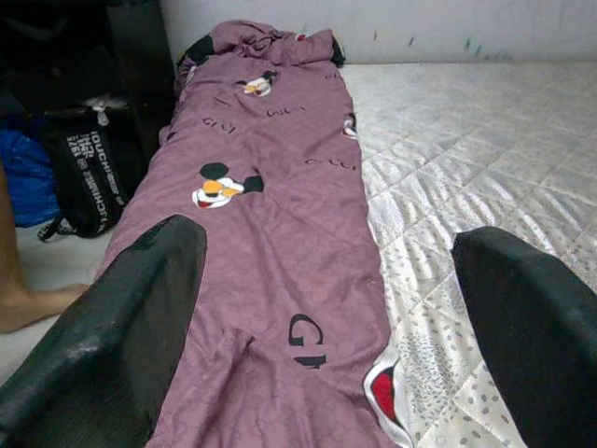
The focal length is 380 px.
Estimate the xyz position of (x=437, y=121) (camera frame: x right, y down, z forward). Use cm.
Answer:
(33.1, -23.6, 90.1)

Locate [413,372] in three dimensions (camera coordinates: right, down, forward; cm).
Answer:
(12.8, 16.9, 41.9)

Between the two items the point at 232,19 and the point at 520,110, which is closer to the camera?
the point at 520,110

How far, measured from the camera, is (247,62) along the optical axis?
43.26 inches

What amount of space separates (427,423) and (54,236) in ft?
4.039

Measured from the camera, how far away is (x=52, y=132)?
1.042 m

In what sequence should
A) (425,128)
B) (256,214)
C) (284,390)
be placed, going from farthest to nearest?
(425,128)
(256,214)
(284,390)

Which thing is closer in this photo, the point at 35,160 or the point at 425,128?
the point at 425,128

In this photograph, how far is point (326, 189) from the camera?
64.1 cm

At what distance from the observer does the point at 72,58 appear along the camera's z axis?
0.910 metres

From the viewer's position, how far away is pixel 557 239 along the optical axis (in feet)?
1.891

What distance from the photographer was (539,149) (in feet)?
2.593

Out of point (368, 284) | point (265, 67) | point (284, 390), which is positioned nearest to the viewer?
point (284, 390)

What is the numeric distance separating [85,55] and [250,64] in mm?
418

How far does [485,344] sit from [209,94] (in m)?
0.971

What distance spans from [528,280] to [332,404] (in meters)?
0.307

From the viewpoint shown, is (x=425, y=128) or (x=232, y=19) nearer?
(x=425, y=128)

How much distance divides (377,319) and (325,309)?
6.2 cm

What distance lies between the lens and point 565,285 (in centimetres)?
6.7

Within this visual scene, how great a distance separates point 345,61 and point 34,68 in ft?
2.914

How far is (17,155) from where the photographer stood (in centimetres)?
112.8

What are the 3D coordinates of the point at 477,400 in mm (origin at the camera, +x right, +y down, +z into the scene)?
(186, 188, 392)

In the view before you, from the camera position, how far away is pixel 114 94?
3.242 ft
